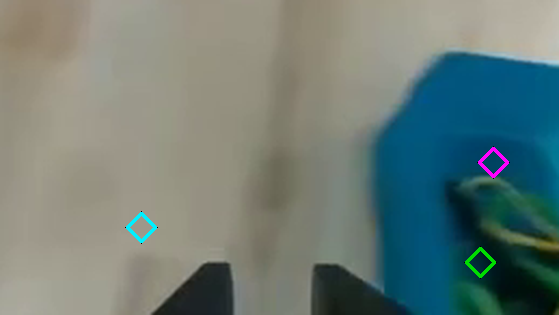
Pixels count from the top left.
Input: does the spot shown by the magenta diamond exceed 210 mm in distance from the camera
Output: Yes
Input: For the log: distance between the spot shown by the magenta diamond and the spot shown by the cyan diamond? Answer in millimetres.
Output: 185 mm
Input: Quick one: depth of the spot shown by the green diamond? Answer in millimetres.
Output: 345 mm
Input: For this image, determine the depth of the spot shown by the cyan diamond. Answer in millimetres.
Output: 304 mm
